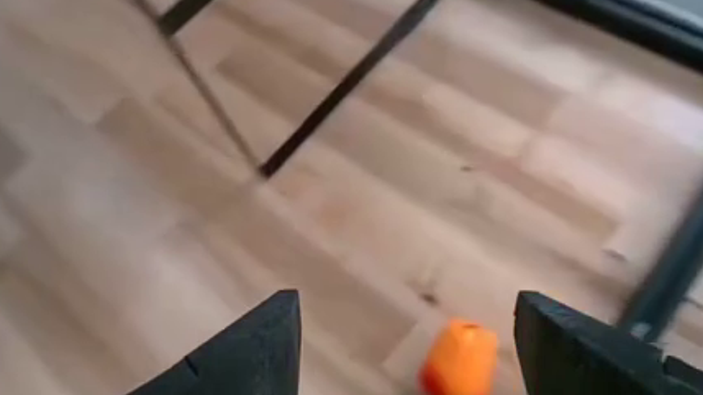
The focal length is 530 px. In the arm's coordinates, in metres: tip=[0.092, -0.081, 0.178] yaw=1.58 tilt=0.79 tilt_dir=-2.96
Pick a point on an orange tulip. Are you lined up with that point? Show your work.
Orange tulip: pixel (459, 364)
Spot straight below the gripper: (449, 393)
Error right in the image ≈ 0.006 m
Error up in the image ≈ 0.014 m
Image right, in the arm's axes = (cos(yaw), sin(yaw)) = (cos(1.58), sin(1.58)) = (-0.009, 1.000)
Image up, in the arm's axes = (-sin(yaw), cos(yaw)) = (-1.000, -0.009)
Move = error right × image right + error up × image up = 0.006 × (-0.009, 1.000) + 0.014 × (-1.000, -0.009) = (-0.014, 0.006) m
Target = tip + move = (0.092, -0.081) + (-0.014, 0.006) = (0.078, -0.075) m
Distance to move = √((-0.014)² + 0.006²) = 0.015 m
Lined up (within 0.02 m)? 0.015 < 0.02, so yes
